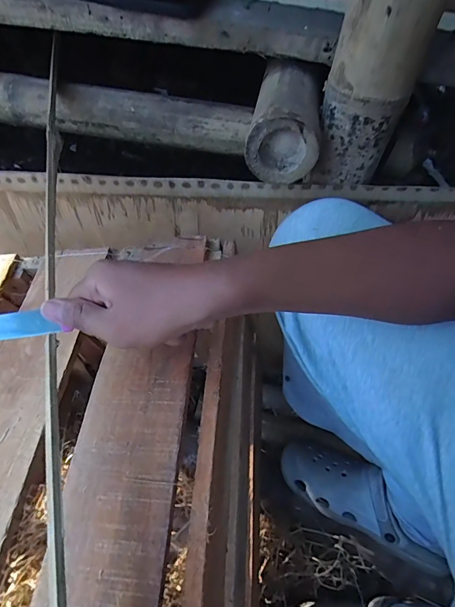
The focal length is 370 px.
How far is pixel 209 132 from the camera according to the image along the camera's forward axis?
0.51m

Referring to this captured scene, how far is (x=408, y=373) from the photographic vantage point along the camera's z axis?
1.204 feet

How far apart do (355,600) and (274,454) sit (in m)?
0.22

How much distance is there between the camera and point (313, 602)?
0.56m

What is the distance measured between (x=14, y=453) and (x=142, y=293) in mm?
192

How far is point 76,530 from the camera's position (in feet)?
0.88

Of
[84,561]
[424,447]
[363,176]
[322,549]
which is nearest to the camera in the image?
[84,561]

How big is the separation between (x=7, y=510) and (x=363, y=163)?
0.48 metres

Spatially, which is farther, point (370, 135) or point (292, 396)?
point (292, 396)

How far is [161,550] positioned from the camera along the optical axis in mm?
254

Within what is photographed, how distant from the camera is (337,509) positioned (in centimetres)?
53.8

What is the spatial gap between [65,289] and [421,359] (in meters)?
0.38

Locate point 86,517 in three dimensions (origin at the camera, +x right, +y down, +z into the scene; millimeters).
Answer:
(-103, 156, 272)

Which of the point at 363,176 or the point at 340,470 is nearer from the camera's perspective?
the point at 363,176

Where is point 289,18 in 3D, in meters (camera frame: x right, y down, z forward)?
(0.072, -0.329, 0.431)

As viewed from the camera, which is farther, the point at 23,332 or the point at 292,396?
the point at 292,396

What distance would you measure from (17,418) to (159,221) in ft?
0.98

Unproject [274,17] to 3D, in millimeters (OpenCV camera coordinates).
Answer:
(54, -324, 422)

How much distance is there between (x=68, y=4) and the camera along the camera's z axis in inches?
16.48

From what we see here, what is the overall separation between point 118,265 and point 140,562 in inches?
8.05

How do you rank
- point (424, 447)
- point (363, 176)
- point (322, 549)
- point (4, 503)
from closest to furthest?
point (4, 503)
point (424, 447)
point (363, 176)
point (322, 549)

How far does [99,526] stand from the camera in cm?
26.8

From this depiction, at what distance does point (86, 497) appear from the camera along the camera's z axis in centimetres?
28.0
